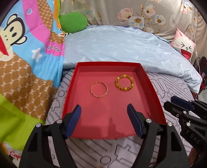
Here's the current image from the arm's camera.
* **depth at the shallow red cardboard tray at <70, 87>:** 21 cm
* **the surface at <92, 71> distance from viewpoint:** 30 cm
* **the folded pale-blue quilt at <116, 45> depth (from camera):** 41 cm
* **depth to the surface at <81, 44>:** 40 cm
